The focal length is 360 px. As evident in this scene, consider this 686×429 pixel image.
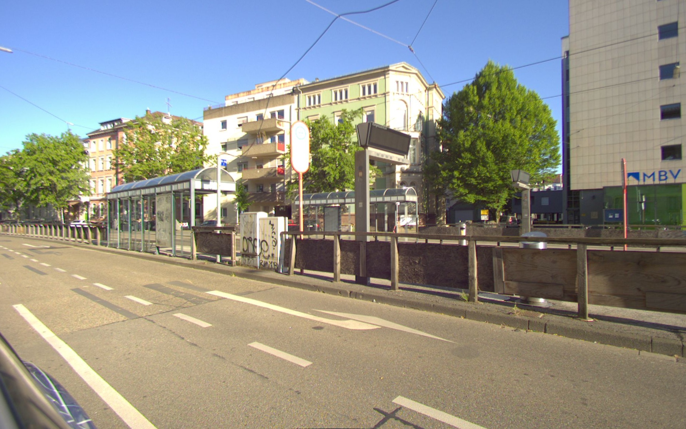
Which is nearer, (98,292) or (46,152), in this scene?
(98,292)

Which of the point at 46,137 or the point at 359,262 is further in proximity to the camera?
the point at 46,137

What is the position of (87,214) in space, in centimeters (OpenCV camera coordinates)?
(-4370, 20, 6234)

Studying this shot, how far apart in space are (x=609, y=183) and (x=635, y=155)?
282cm

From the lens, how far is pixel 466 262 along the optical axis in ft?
18.5

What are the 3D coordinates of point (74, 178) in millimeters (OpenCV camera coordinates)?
(-39494, -5072, 53496)

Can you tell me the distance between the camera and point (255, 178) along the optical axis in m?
41.7

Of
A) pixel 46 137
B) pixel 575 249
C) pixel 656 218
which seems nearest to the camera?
pixel 575 249

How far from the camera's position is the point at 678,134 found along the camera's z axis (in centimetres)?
2889

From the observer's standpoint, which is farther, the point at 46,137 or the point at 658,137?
the point at 46,137

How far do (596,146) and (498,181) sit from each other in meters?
11.6

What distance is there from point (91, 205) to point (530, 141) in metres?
65.5

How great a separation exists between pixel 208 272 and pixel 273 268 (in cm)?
206

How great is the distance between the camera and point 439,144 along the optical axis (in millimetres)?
38531

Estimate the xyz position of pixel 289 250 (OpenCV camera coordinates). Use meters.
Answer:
(-1.16, 0.87, 8.54)

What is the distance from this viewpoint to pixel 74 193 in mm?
53709

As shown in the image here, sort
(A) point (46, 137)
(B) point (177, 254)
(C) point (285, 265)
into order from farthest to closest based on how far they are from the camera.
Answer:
(A) point (46, 137) → (B) point (177, 254) → (C) point (285, 265)

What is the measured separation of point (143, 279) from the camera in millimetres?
8701

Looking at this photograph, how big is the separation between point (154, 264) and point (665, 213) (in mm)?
33285

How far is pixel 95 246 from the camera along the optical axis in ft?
61.8

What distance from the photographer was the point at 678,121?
94.9ft

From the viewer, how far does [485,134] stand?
2893 centimetres

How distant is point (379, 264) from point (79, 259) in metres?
12.8
